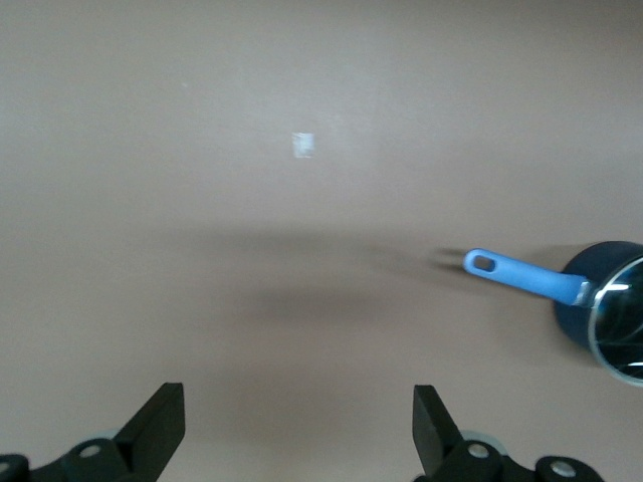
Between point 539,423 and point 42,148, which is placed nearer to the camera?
point 42,148

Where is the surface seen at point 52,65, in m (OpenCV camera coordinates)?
(-0.331, -0.219, 0.470)

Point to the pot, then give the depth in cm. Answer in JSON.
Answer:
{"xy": [574, 313], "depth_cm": 50.1}

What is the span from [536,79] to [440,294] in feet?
0.985

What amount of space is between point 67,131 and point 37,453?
0.493 m

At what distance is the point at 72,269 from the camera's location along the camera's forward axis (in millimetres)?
529

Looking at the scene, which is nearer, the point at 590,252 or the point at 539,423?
the point at 590,252

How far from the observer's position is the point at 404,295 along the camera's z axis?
0.545m

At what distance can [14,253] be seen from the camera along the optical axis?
1.715 ft

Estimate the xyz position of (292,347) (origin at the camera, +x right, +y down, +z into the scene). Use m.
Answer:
(-0.046, 0.148, 0.561)

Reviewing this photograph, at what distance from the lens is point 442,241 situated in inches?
20.75

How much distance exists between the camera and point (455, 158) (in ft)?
1.645

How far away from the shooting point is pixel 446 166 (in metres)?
0.504

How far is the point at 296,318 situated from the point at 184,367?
0.182 meters

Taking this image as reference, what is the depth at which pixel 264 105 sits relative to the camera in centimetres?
48.4

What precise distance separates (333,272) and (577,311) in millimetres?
318

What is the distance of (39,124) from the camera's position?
48.5 cm

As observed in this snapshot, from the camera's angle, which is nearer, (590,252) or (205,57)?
(205,57)
